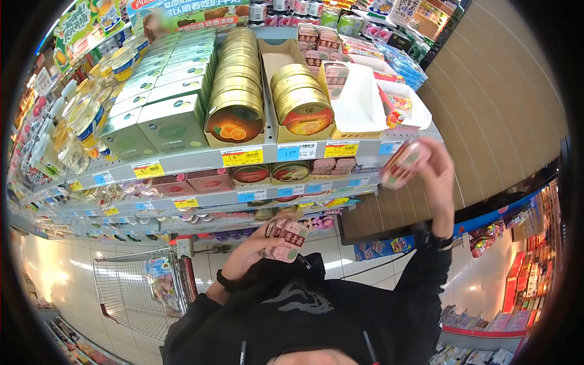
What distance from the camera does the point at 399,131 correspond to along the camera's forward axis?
1.315 feet

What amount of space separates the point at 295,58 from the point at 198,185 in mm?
457

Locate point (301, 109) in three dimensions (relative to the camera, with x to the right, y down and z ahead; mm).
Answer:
(18, -113, 276)

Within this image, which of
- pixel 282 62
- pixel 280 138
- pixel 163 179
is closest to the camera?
pixel 280 138

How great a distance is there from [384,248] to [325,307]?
43.86 inches

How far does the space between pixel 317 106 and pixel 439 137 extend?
0.473 metres

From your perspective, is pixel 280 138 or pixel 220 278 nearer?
pixel 280 138

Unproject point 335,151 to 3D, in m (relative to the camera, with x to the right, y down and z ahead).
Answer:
(0.099, -0.067, 0.390)

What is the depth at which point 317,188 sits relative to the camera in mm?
575

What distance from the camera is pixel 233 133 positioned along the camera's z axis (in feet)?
0.985

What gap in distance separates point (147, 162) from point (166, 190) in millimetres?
144

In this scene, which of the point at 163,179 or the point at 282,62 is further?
the point at 282,62

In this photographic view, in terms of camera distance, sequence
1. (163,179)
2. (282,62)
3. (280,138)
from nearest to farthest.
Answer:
(280,138), (163,179), (282,62)

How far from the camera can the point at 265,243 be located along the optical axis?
39.2 cm

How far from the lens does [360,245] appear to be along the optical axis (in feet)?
5.058

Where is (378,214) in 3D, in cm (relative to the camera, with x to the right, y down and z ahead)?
(57.2, 20.7, 109.5)

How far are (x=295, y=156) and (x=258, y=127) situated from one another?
0.107 meters

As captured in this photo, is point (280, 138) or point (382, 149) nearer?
point (280, 138)

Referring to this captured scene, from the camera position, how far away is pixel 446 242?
0.280 meters

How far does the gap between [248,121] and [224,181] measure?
0.225 meters

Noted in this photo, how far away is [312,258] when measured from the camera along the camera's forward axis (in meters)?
0.607

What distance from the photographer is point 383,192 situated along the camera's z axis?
1035mm

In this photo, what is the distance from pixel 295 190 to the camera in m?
0.557
